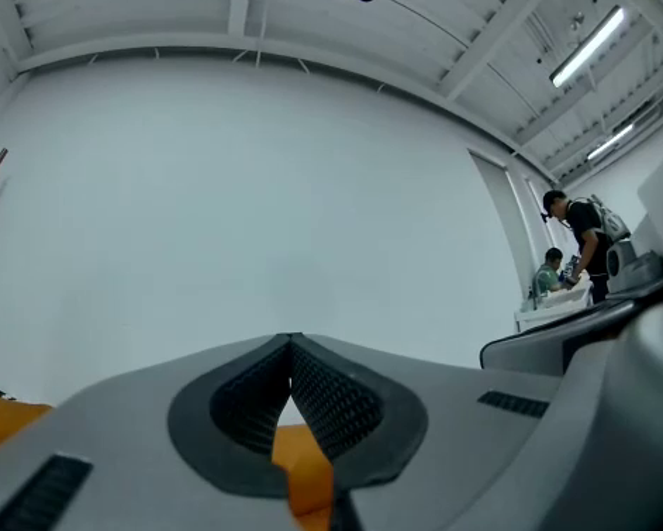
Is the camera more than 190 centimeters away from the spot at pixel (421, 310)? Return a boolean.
false

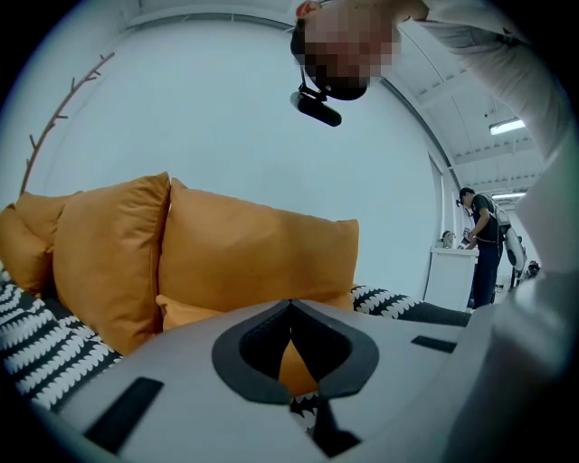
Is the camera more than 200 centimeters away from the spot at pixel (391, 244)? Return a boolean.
false

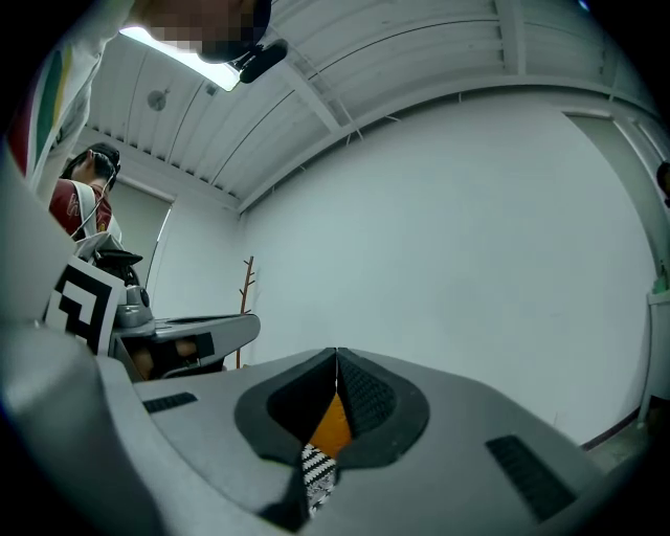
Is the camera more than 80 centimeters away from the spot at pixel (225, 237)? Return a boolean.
true

